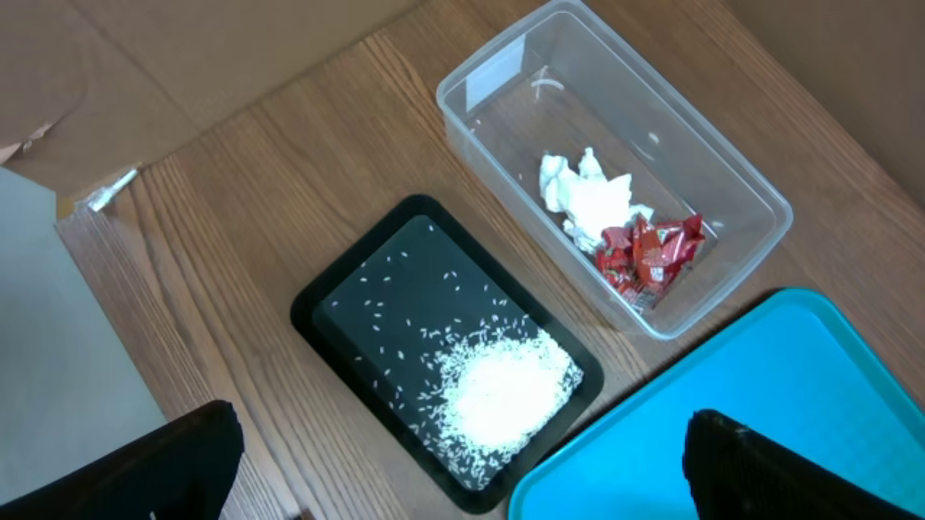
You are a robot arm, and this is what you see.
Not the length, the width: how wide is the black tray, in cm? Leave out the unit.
19.7
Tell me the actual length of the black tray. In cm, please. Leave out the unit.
28.8
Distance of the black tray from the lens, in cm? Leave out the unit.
50.5
